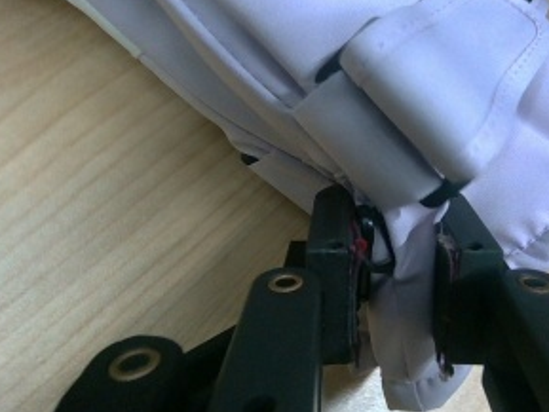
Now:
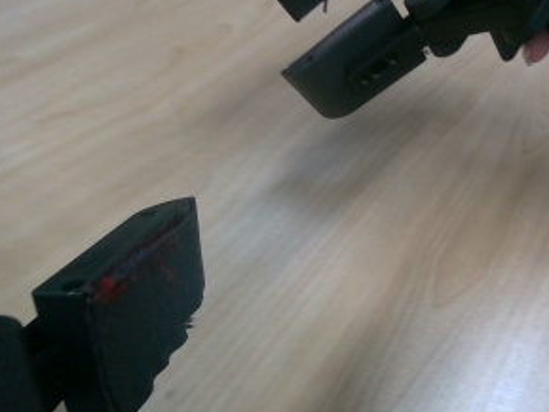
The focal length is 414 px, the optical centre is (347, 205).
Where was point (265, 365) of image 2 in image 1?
out of view
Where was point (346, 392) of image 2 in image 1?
out of view
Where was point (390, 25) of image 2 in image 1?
moved
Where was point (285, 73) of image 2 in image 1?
moved
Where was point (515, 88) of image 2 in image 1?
hidden
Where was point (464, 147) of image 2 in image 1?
hidden
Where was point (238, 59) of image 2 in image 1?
out of view
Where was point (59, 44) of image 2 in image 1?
out of view
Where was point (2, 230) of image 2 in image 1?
out of view
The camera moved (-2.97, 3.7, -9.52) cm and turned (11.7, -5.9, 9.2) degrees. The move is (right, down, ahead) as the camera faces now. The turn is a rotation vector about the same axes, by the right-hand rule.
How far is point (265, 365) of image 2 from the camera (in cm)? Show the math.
In image 1: out of view, so can't triangulate
Depth by eye ≈ 16.5 cm
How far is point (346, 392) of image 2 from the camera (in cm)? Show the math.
In image 1: out of view, so can't triangulate
Depth by eye ≈ 16.3 cm
